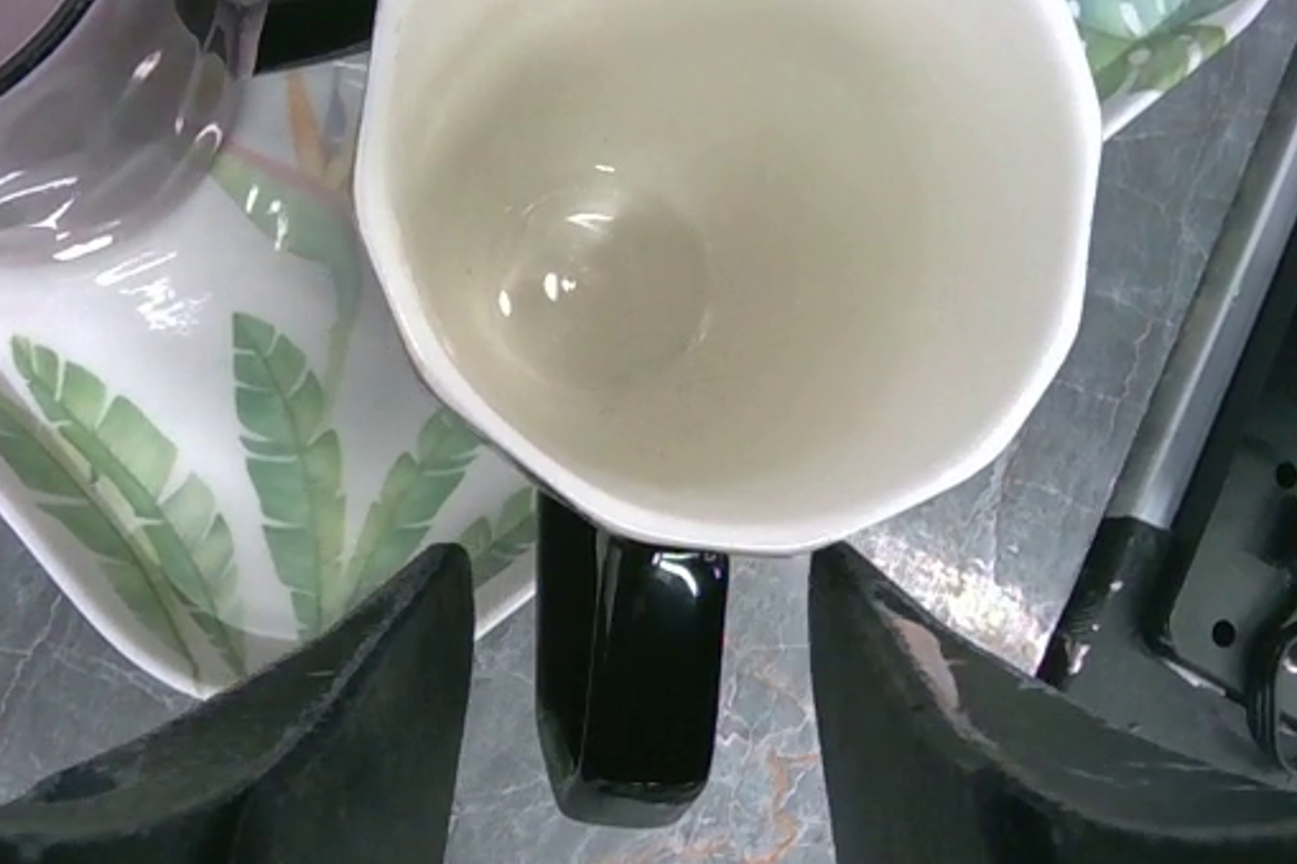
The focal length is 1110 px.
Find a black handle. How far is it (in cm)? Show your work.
Position in the image: (630, 671)
Opposite edges: (537, 659), (720, 665)
Apparent size = √((720 - 537)² + (665 - 659)²) = 183 px
True size ≈ 2.3 cm
Depth = focal length × true size / apparent size = 1110 × 2.3 / 183 = 14.0 cm
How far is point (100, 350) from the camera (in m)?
0.206
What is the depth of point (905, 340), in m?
0.132
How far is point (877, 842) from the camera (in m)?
0.100
